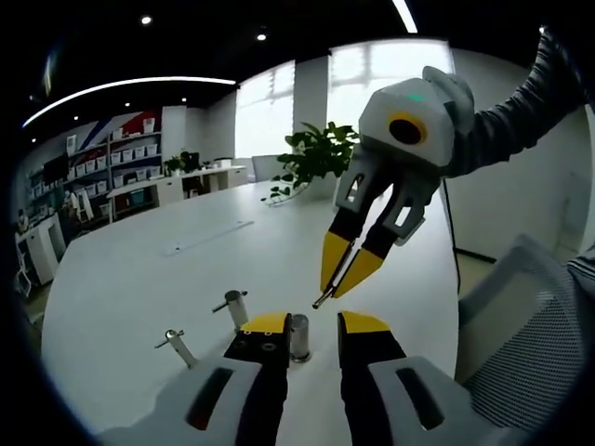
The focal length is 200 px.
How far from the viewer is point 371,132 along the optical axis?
0.13 meters

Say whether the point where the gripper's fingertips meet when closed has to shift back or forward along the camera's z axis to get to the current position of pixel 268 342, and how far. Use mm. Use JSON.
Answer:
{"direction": "back", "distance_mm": 42}

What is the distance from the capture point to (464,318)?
22.9 cm

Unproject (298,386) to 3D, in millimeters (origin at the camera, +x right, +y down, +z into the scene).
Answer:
(-11, 165, 155)

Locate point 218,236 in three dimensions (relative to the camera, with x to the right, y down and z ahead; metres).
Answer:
(-0.250, 0.025, 0.498)

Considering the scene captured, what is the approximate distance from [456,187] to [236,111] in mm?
4618

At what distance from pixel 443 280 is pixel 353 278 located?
0.30 metres

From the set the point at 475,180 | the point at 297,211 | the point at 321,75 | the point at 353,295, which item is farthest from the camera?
the point at 321,75

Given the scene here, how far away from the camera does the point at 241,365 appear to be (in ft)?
0.18

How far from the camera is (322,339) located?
0.716 ft

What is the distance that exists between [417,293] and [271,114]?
3892mm

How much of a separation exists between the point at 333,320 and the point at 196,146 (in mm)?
6019

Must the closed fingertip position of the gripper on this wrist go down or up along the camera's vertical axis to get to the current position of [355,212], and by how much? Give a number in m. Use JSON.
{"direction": "up", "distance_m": 0.071}

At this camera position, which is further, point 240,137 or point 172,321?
point 240,137

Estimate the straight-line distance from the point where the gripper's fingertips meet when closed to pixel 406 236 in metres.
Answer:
0.09

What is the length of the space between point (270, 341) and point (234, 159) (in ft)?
15.52

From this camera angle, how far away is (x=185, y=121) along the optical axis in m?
4.10

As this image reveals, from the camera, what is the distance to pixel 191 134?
440.1 centimetres

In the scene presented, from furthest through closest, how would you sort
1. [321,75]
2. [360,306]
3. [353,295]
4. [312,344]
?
[321,75] > [353,295] > [360,306] > [312,344]

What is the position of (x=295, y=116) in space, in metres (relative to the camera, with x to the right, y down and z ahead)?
(-0.239, -1.818, 2.879)

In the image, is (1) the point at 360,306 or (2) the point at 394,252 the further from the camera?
(2) the point at 394,252

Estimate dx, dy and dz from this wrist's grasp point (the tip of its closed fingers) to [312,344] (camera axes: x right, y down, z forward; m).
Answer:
(0.000, 0.084, 0.096)

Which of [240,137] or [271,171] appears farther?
[240,137]

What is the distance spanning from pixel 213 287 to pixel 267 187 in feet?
3.11

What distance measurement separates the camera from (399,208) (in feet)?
0.48

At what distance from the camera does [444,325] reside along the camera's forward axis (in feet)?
0.70

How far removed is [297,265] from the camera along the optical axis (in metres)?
0.38
